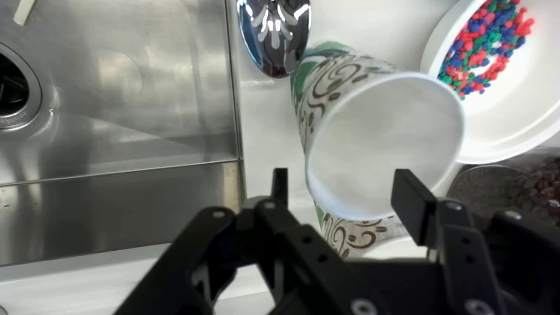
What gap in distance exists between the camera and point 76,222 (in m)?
0.387

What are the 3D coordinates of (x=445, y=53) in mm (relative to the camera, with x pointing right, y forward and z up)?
(106, 210, 69)

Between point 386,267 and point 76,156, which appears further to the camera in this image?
point 76,156

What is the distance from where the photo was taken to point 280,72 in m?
0.215

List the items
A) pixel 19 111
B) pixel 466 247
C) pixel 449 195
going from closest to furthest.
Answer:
1. pixel 466 247
2. pixel 449 195
3. pixel 19 111

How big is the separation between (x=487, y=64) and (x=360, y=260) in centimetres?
26.0

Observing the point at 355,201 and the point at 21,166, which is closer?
the point at 355,201

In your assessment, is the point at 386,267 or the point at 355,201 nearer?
the point at 386,267

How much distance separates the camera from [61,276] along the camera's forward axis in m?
0.319

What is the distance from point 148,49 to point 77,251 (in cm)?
24.1

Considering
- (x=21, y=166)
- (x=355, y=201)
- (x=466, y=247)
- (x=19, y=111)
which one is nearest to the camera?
(x=466, y=247)

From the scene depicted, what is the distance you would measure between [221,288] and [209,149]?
0.375 m

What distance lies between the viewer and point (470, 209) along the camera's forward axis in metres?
0.325

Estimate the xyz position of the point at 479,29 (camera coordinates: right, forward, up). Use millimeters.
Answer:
(155, 253, 102)

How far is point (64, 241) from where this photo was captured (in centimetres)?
35.9

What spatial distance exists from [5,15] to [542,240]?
1.561ft

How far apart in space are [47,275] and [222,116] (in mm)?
264

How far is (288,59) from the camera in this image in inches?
8.39

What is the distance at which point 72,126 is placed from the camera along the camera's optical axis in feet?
1.367

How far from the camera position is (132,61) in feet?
1.273

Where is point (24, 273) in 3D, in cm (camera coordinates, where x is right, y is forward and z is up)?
(-25.5, 31.7, -11.3)

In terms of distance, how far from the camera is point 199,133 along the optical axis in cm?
45.6

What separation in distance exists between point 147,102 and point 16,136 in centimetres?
16.9
